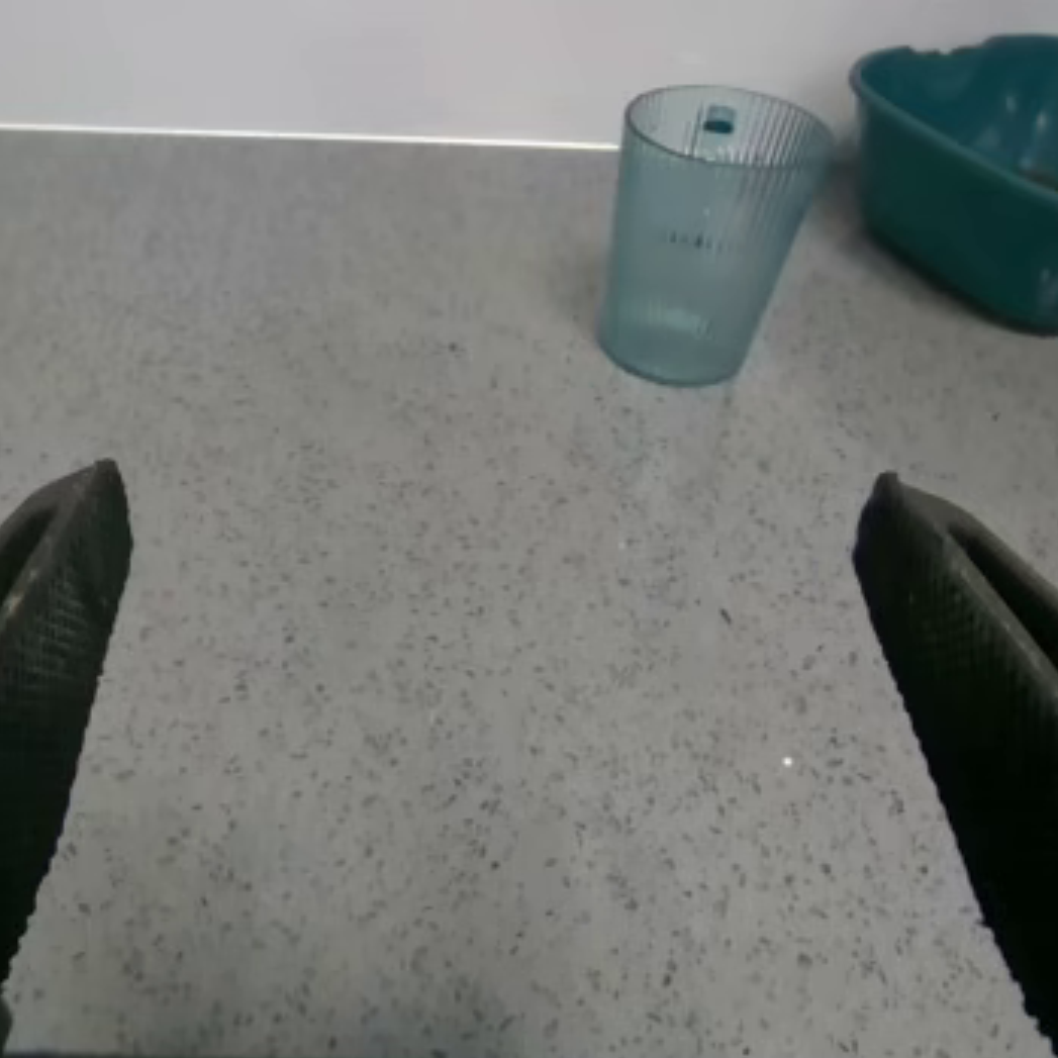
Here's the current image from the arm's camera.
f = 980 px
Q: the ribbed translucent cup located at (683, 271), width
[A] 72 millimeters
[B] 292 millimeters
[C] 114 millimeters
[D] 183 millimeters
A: A
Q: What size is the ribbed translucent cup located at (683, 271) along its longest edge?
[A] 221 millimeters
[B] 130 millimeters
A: B
